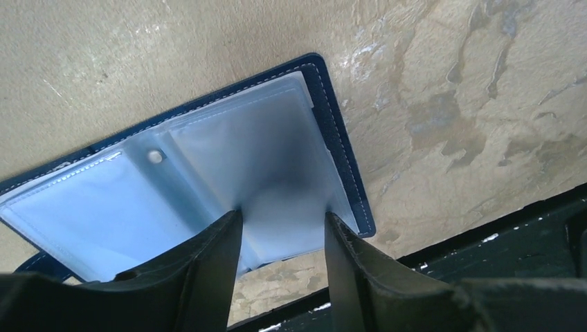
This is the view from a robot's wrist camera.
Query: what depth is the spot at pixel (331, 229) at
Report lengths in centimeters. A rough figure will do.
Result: 12 centimeters
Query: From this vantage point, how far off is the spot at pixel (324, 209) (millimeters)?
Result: 156 millimeters
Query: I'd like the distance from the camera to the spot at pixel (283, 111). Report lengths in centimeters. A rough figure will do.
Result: 12 centimeters
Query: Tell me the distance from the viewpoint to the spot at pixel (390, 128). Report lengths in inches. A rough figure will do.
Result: 5 inches
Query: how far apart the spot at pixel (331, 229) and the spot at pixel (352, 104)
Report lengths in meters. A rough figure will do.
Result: 0.05 meters
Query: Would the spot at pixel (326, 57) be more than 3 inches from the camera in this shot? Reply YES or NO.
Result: YES
